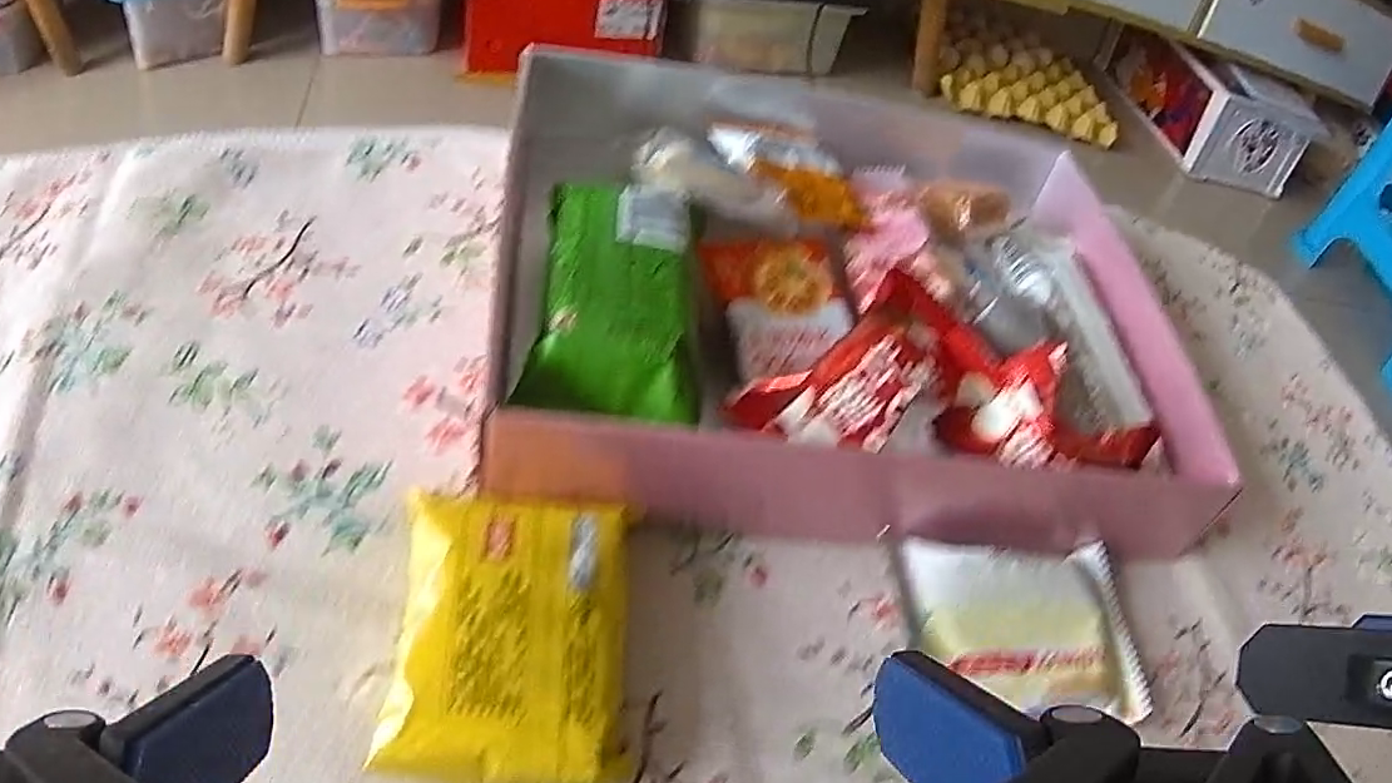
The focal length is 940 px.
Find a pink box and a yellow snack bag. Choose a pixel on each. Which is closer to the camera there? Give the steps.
Pink box: pixel (583, 110), depth ~ 36.9 cm
Yellow snack bag: pixel (506, 687), depth ~ 21.5 cm
Depths: 21.5 < 36.9
Closer to the camera: yellow snack bag
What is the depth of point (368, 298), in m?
0.317
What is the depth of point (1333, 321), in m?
0.985
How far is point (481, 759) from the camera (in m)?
0.208
